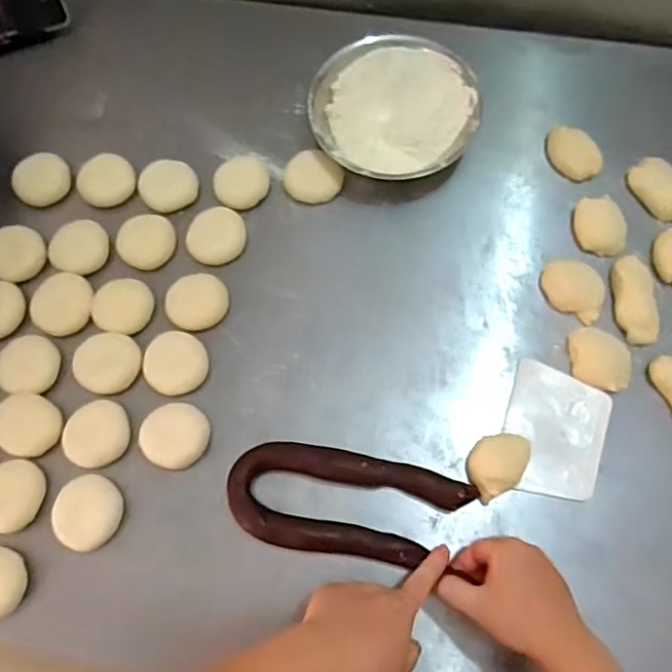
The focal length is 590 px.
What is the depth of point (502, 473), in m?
0.551
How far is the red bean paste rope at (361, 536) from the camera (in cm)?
55.3
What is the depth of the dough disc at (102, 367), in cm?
60.9
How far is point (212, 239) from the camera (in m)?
0.652
